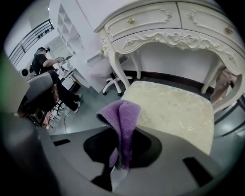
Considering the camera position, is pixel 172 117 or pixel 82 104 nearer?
pixel 172 117

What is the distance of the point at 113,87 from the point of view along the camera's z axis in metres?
1.010

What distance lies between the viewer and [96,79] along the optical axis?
96.0 centimetres

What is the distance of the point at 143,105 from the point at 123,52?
33.9 centimetres

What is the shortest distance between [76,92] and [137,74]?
1995 millimetres

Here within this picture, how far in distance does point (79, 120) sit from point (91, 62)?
1037 mm

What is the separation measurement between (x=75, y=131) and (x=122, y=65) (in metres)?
1.461

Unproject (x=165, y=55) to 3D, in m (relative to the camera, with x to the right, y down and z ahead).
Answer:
(0.463, -0.461, 0.481)

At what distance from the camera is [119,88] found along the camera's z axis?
815 millimetres

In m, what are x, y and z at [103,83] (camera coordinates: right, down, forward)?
(-0.409, -0.251, 1.085)

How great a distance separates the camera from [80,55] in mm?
617

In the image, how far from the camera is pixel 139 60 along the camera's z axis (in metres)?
0.728

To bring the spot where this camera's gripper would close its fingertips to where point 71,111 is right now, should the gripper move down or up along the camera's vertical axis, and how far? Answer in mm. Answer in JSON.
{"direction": "down", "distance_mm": 333}

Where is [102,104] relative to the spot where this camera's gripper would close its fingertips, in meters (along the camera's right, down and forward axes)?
(-0.334, 0.086, 0.770)

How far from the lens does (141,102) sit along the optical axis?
0.173 m

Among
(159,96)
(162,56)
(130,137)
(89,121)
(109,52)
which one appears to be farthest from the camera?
(89,121)

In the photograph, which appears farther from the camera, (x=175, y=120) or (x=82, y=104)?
(x=82, y=104)

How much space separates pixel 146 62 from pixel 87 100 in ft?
4.236

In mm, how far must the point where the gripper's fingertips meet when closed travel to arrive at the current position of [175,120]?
135

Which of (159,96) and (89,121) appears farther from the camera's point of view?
(89,121)

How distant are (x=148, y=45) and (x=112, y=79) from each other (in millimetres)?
738

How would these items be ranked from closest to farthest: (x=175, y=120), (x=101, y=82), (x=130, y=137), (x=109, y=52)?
(x=130, y=137) < (x=175, y=120) < (x=109, y=52) < (x=101, y=82)

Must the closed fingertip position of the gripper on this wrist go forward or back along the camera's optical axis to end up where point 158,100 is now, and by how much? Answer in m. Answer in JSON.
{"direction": "forward", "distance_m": 0.049}

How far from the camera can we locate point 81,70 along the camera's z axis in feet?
2.345

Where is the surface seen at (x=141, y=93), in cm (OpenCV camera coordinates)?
(6.2, -1.1, 19.4)

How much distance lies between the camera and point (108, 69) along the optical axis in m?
0.533

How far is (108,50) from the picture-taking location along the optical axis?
37.0 cm
